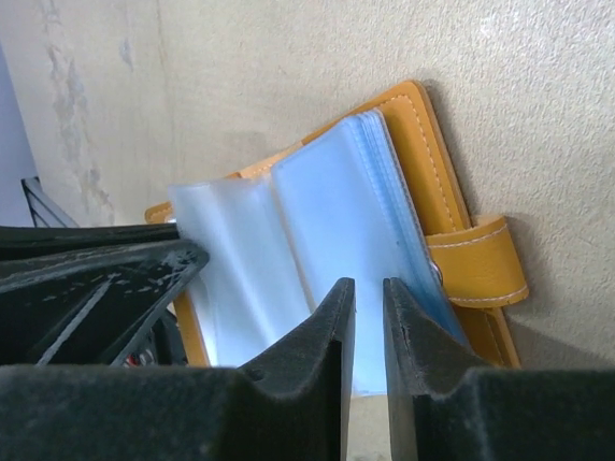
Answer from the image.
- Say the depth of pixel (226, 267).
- 0.193m
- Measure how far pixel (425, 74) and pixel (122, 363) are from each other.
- 0.158m
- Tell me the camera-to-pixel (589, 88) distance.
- 0.094m
